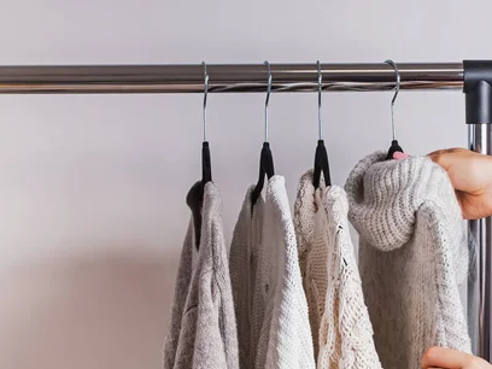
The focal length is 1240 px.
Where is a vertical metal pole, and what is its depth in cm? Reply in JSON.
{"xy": [481, 259], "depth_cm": 108.6}
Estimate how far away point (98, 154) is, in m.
1.31
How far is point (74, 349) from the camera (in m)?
1.35
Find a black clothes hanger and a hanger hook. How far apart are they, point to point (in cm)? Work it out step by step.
Black clothes hanger: at (205, 174), depth ≈ 101.1 cm
Hanger hook: at (394, 95), depth ≈ 105.5 cm
Gap across the image ≈ 17.2 cm
Depth gap = 105.5 − 101.1 = 4.4 cm
Distance = √(gap across the image² + depth gap²) = √(17.2² + 4.4²) = 17.8 cm
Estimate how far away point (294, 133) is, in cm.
132.9
